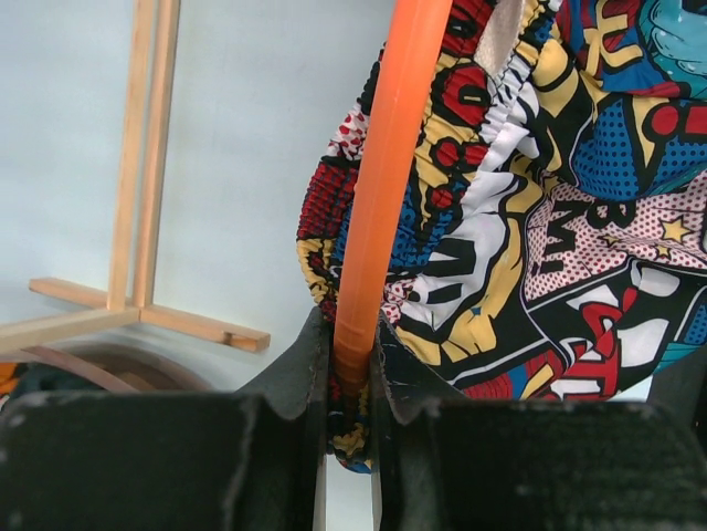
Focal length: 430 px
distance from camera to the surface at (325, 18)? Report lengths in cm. 35.0
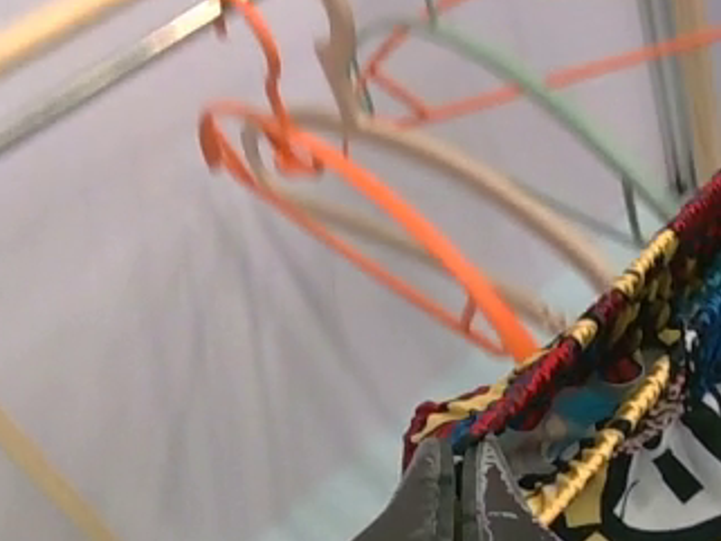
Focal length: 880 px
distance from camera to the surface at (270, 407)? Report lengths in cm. 90.3
